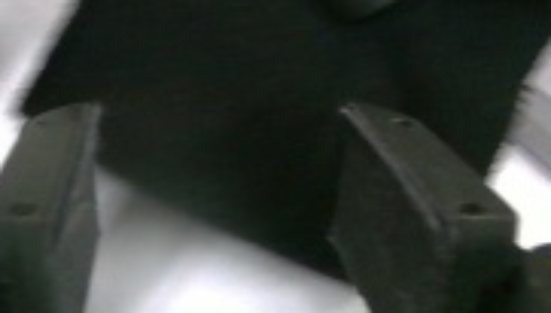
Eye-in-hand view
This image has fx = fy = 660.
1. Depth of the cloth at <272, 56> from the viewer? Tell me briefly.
That's 12.4 centimetres.
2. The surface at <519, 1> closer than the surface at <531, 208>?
yep
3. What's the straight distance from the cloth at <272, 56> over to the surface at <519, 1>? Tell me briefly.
Around 4.5 centimetres, point to point.
